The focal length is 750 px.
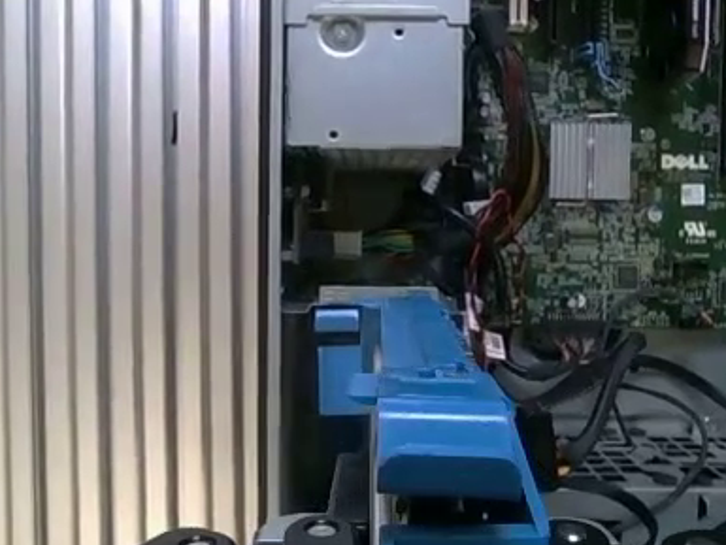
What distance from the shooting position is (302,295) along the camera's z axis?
29.7 cm

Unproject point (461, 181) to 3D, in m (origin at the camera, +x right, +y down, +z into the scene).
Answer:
(0.051, -0.047, 0.390)

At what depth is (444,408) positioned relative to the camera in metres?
0.116

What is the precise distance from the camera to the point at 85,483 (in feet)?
1.403

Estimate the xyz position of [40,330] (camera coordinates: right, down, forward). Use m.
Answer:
(-0.184, 0.033, 0.426)

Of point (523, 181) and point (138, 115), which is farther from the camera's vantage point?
point (138, 115)

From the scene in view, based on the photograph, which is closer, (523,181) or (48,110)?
(523,181)

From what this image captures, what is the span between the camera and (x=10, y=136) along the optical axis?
416 mm

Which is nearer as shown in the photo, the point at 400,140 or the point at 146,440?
the point at 400,140

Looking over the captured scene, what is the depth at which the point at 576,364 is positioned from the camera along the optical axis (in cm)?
40.9

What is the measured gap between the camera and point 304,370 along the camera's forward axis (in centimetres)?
28.8

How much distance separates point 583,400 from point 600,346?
3.6 cm

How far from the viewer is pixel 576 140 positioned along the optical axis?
40.0 centimetres

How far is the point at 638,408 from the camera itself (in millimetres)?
429

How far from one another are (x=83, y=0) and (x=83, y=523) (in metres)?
0.298

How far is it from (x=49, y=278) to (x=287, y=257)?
0.659 feet

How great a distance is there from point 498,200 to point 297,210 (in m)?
0.109

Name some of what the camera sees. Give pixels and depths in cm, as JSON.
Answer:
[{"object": "blue carrier", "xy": [444, 489], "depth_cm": 10.7}]
